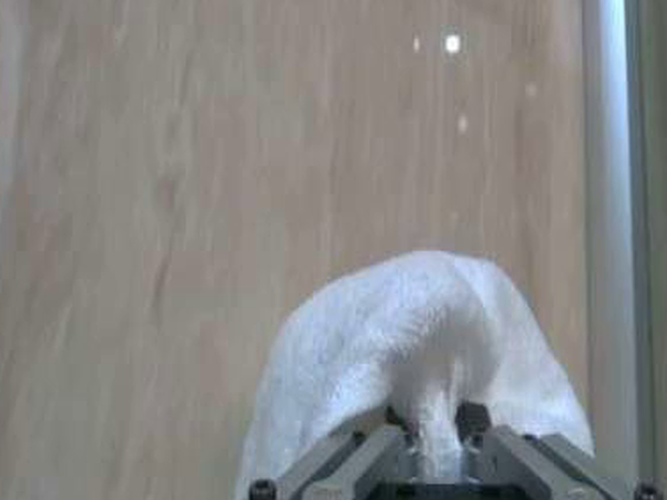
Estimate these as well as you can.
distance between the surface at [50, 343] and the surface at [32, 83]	3.4 in
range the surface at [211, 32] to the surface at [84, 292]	4.6 in
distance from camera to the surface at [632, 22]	19.0 in
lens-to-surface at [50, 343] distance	10.3 in
